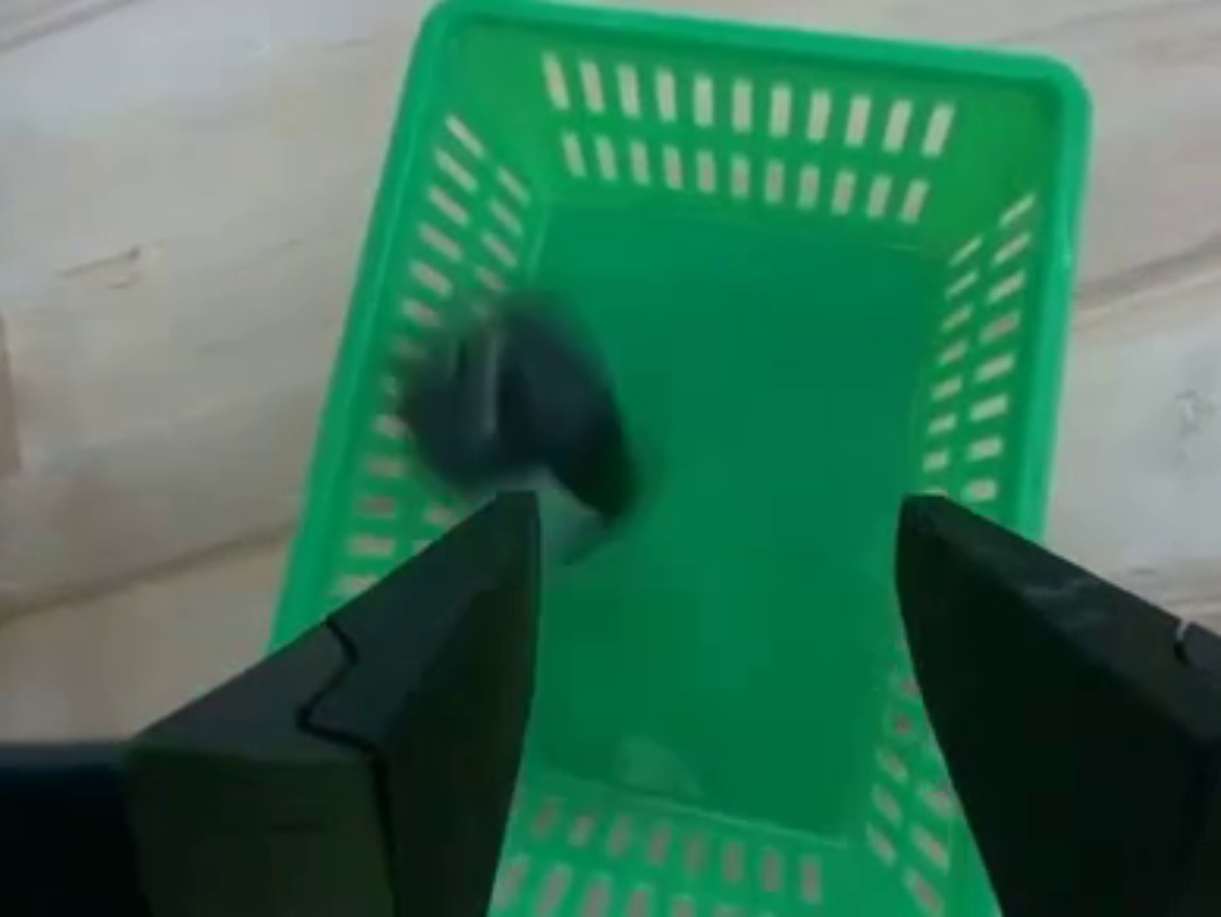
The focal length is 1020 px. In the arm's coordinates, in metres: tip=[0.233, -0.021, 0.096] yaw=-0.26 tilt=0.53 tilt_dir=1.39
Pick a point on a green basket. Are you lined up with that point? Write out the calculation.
Green basket: at (786, 199)
Where the gripper would land: (705, 539)
Offset right in the image ≈ 0.018 m
Offset up in the image ≈ 0.071 m
Image right, in the arm's axes = (cos(yaw), sin(yaw)) = (cos(-0.26), sin(-0.26)) = (0.966, -0.257)
Image up, in the arm's axes = (-sin(yaw), cos(yaw)) = (0.257, 0.966)
Move = offset right * image right + offset up * image up = 0.018 * (0.966, -0.257) + 0.071 * (0.257, 0.966) = (0.036, 0.064) m
New position = tip + move = (0.233, -0.021) + (0.036, 0.064) = (0.269, 0.043) m
Length of the move = sqrt(0.036^2 + 0.064^2) = 0.073 m
Lined up (within 0.02 m)? 0.073 >= 0.02, so no
